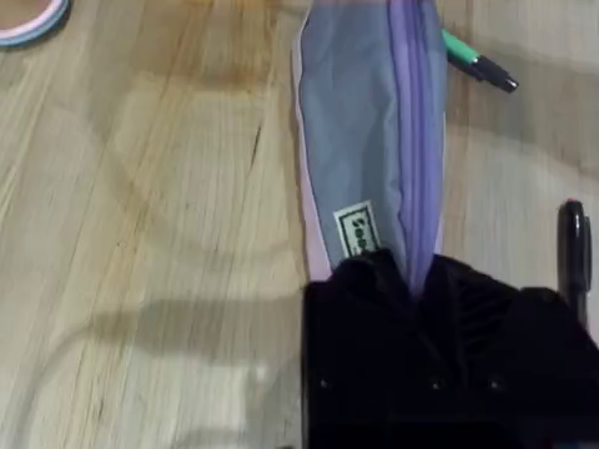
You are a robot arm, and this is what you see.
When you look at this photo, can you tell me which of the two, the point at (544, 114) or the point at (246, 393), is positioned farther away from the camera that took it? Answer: The point at (544, 114).
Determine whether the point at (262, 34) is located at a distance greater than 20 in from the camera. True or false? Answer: False.
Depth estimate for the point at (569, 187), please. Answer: 11.6 in.
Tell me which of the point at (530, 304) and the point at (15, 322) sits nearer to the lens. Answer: The point at (530, 304).
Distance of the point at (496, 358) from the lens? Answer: 4.4 in.
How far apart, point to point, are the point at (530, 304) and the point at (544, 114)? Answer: 9.0 in.
